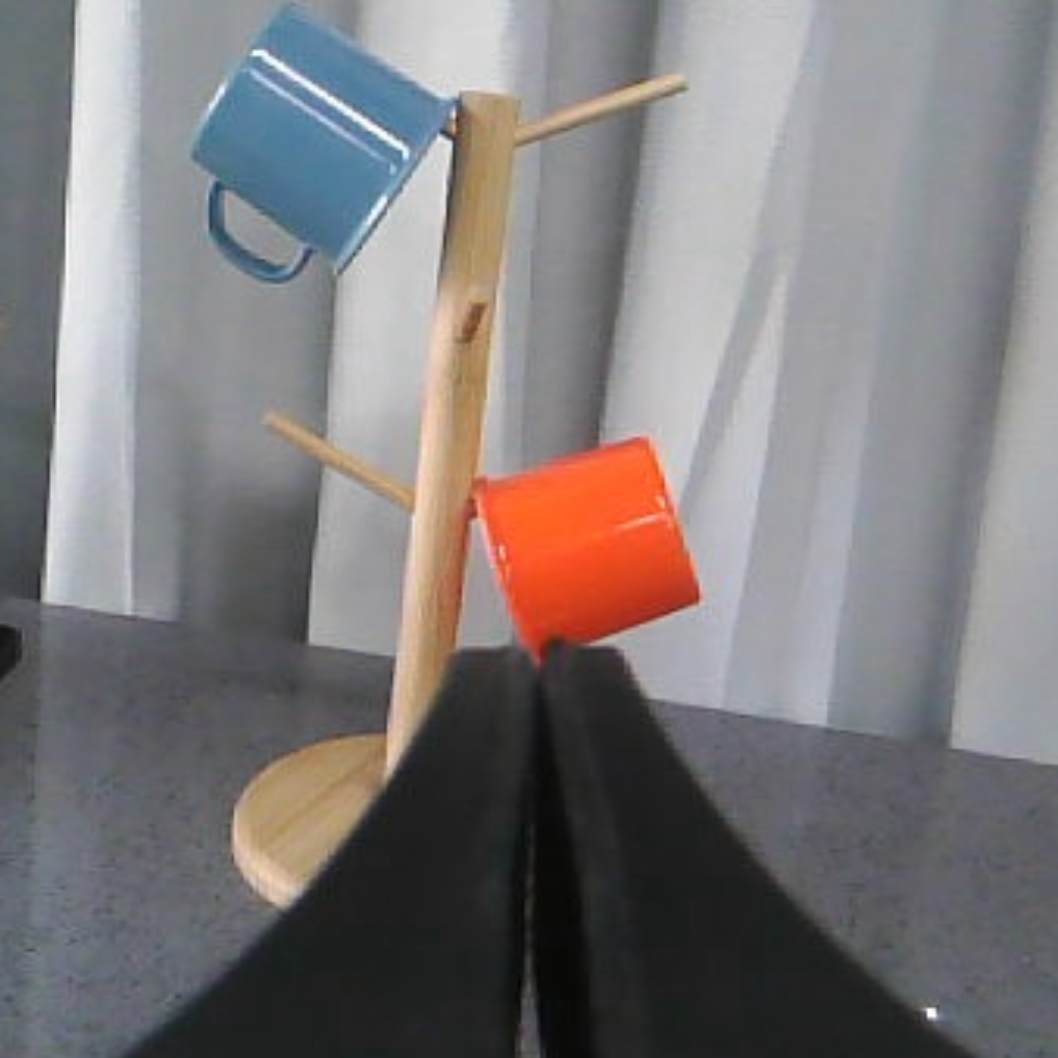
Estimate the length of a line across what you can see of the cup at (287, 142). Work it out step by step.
Physical size ≈ 6.7 cm
Edges: (216, 92), (385, 210)
Size in the image = √((385 - 216)² + (210 - 92)²) = 206 px
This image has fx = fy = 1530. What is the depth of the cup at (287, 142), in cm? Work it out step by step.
Distance = focal length × physical size / size in the image = 1530 × 6.7 / 206 = 49.8 cm
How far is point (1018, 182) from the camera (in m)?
0.683
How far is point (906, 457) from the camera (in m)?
0.713
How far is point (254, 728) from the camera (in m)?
0.672
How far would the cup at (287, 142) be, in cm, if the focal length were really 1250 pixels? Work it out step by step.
Distance = focal length × physical size / size in the image = 1250 × 6.7 / 206 = 40.7 cm
